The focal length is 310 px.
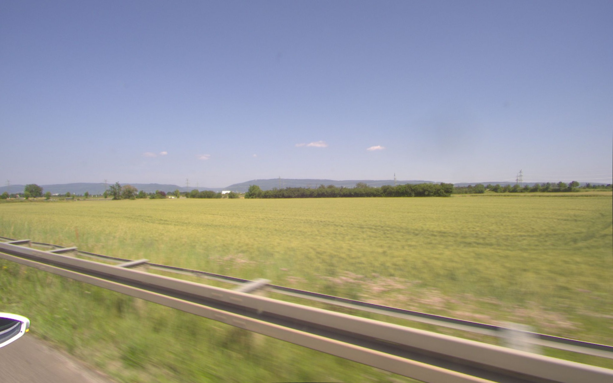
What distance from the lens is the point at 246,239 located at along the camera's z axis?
14221 mm

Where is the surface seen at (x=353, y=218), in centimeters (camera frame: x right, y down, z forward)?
(448, 194, 3024)

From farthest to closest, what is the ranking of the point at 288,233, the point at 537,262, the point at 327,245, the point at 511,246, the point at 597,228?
the point at 597,228 → the point at 288,233 → the point at 511,246 → the point at 327,245 → the point at 537,262

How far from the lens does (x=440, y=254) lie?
11.1m

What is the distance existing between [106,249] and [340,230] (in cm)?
1445

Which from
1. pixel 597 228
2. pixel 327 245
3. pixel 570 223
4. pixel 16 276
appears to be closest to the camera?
pixel 16 276

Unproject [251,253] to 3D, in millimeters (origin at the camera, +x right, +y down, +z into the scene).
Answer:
(-1842, 1790, 10438)

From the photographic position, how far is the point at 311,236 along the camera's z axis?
16403 mm

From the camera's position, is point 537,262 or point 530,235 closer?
point 537,262

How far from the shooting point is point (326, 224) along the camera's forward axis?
24.6m

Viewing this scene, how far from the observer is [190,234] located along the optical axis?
1568 centimetres

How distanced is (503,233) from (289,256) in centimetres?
1582

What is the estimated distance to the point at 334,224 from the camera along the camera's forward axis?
79.1 feet

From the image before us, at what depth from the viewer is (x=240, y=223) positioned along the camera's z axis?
2580 centimetres

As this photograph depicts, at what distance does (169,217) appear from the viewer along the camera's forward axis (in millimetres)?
31320

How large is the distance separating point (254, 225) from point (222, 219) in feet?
22.4

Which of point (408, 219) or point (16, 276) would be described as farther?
point (408, 219)

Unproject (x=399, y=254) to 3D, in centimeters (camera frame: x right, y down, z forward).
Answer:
(294, 176, 994)

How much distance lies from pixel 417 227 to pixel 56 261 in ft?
69.2

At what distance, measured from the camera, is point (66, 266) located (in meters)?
4.38

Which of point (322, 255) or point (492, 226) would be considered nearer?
point (322, 255)

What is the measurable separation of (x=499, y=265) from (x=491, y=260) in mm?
1527

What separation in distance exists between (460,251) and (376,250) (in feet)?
12.5
